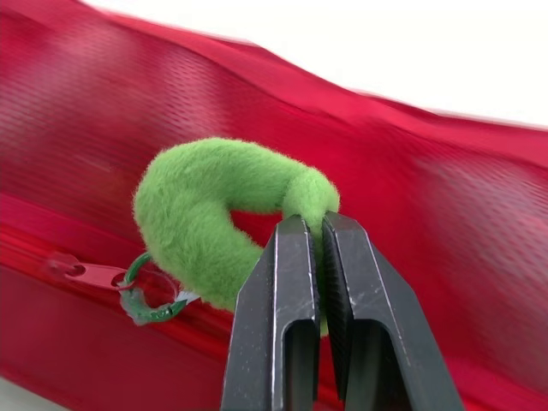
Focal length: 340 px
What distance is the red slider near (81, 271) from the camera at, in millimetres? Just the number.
124
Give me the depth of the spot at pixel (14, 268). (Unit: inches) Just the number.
4.9
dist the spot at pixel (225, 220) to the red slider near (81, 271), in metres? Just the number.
0.065
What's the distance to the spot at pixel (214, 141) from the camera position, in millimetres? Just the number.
108
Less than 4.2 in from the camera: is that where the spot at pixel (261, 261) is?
Yes
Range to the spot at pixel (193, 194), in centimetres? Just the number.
9.8
